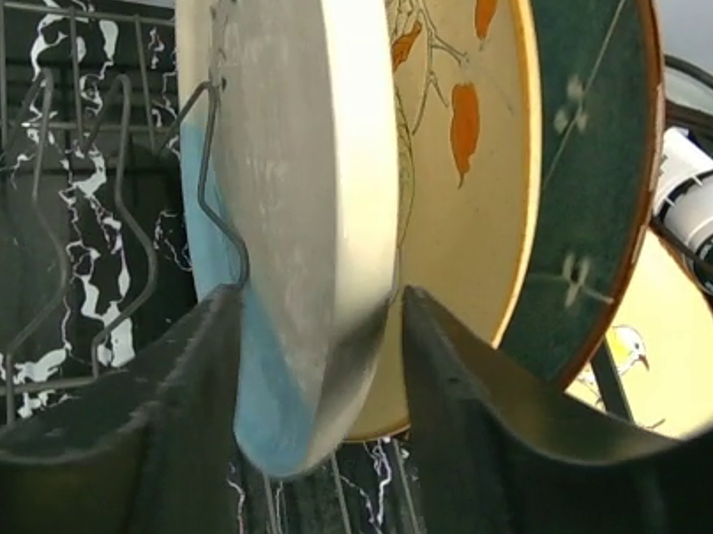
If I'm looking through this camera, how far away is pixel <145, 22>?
34.3 centimetres
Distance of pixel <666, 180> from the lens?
42.1 centimetres
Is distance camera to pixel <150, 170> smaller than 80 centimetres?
yes
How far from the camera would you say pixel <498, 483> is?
6.6 centimetres
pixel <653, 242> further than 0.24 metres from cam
yes
